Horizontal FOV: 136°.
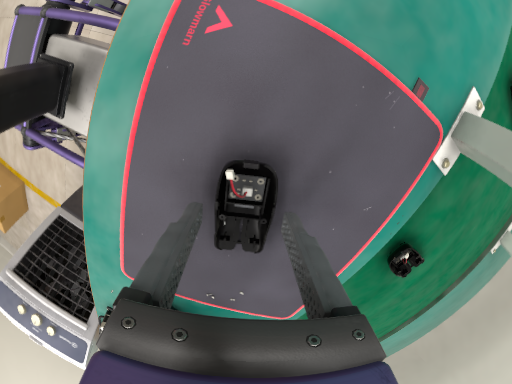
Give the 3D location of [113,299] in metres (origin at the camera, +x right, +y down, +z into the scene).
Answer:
(-0.248, 0.187, 0.286)

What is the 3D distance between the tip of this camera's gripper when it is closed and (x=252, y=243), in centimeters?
3.7

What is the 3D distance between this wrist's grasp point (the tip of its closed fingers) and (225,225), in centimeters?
3.1

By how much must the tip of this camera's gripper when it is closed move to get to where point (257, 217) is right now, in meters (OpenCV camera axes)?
(0.012, 0.002, 0.017)

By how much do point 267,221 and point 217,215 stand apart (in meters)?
0.041

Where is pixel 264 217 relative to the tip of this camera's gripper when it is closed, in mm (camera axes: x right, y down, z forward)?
(17, 1, 4)

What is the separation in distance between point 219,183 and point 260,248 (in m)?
0.085

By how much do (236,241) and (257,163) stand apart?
0.089 meters

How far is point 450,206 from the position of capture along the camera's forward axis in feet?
0.699

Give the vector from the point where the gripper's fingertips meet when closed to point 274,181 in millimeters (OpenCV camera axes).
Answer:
(24, -27, -12)

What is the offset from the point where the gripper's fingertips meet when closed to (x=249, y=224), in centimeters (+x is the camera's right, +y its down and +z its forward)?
(0.5, 0.9, 2.5)

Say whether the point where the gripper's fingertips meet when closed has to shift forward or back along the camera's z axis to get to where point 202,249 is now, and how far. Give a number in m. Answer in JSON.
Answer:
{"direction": "forward", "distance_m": 0.044}

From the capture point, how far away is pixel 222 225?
7.48 inches

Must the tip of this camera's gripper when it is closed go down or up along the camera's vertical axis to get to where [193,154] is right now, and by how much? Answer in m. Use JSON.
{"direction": "up", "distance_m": 0.049}

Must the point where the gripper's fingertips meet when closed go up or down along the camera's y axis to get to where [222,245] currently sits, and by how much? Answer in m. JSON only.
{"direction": "down", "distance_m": 0.031}

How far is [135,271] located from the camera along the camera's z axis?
0.768ft

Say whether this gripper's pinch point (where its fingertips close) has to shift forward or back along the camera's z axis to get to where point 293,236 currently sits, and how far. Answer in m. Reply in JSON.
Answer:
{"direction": "back", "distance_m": 0.033}

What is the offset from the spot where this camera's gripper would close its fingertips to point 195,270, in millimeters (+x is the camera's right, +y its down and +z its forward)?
(-59, 70, 62)

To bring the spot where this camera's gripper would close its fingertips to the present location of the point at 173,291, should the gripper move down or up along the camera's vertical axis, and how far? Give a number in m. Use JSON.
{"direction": "down", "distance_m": 0.026}

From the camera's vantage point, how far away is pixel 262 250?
21.3 centimetres
